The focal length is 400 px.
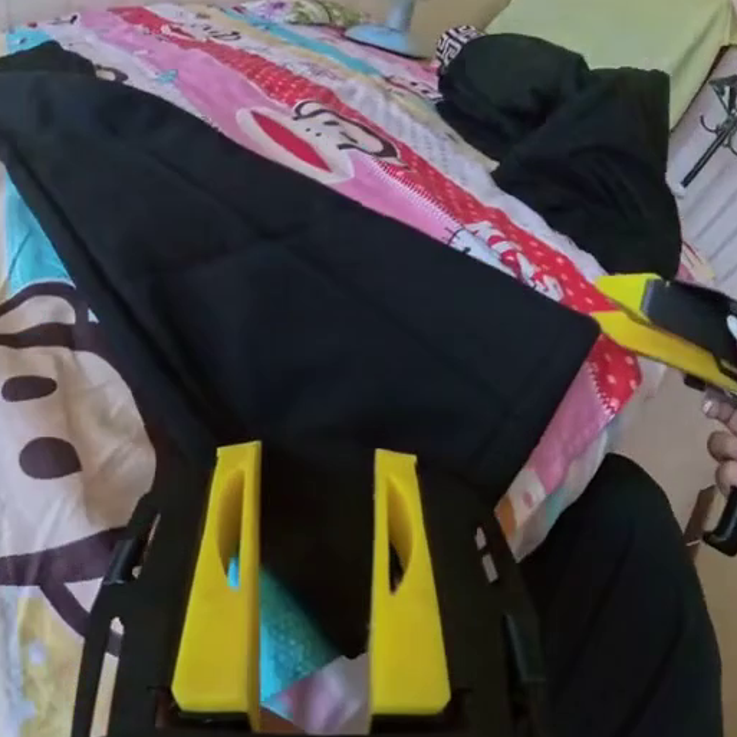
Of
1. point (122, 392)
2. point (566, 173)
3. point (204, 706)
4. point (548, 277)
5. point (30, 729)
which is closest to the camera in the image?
point (204, 706)

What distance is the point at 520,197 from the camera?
22.62 inches

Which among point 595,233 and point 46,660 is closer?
point 46,660

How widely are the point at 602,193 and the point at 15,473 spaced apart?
28.62 inches

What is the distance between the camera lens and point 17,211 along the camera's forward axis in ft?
0.74

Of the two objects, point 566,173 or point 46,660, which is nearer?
point 46,660

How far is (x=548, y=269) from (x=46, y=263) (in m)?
0.44

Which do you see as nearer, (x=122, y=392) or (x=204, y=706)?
(x=204, y=706)

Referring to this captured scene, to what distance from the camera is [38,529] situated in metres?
0.12

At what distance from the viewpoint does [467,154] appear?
0.65 m

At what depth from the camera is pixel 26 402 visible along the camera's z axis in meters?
0.15

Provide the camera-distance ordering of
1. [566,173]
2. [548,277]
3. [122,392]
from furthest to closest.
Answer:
1. [566,173]
2. [548,277]
3. [122,392]

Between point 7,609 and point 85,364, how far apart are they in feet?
0.41

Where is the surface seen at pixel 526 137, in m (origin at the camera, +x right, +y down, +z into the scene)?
(0.261, -0.389, 0.607)

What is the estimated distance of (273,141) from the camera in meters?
0.44

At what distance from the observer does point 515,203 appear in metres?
0.54

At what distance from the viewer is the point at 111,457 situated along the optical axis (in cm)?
15.3

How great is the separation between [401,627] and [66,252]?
0.27 m

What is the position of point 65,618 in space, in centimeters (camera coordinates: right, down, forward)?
(-11.7, 9.1, 10.7)

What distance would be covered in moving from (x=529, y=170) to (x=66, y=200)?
0.60 meters

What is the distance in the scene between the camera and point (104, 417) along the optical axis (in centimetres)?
16.3

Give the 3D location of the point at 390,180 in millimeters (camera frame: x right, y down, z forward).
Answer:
(27, -213, 446)

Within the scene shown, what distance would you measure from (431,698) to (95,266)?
258mm
